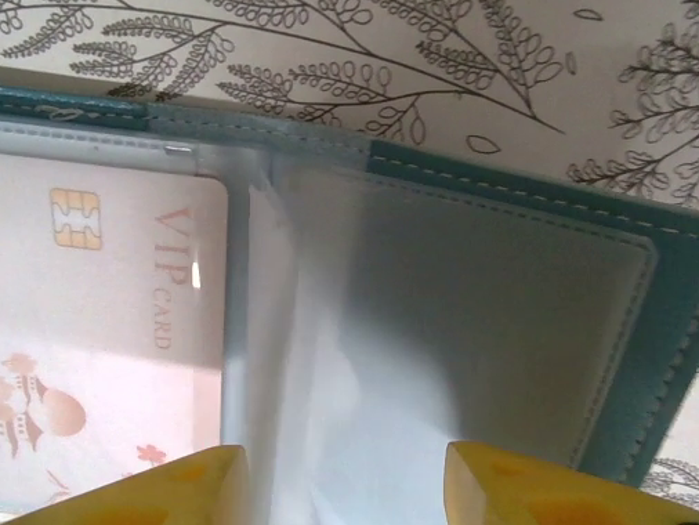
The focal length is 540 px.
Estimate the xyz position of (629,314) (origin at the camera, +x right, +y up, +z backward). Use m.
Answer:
(0.050, -0.009, -0.096)

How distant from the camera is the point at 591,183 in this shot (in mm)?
104

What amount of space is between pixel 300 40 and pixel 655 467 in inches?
5.10

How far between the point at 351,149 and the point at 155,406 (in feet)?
0.227

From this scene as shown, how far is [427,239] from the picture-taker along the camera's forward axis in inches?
3.95

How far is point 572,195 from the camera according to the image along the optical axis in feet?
0.302

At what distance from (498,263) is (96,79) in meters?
0.081

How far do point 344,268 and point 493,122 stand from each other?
3.9 centimetres

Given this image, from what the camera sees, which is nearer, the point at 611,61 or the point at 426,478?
the point at 611,61

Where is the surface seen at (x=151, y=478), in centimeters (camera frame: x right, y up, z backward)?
(-2.8, -3.1, -7.6)

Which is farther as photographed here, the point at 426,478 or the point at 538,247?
the point at 426,478

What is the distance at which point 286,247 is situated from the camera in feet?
0.344

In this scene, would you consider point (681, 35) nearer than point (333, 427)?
Yes

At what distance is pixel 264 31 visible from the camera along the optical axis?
0.307 feet

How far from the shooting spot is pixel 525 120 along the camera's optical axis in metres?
0.099

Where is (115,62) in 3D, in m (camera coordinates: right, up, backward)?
(-0.042, 0.036, -0.096)

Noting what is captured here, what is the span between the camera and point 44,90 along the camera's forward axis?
98 mm

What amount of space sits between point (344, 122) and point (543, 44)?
0.037 meters

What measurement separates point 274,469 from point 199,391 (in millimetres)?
31

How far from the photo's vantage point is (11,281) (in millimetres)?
105

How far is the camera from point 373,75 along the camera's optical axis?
96 mm
